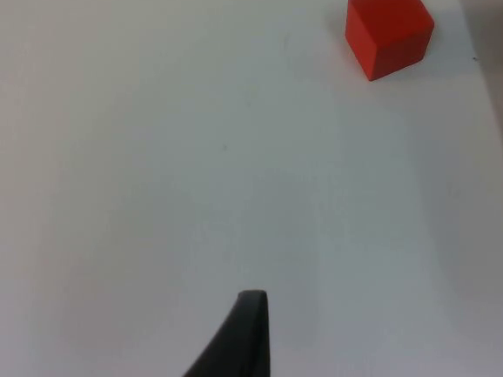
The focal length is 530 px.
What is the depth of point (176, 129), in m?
0.423
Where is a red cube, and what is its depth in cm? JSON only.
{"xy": [389, 26], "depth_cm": 39.1}
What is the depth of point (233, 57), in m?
0.445
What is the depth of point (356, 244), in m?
0.381
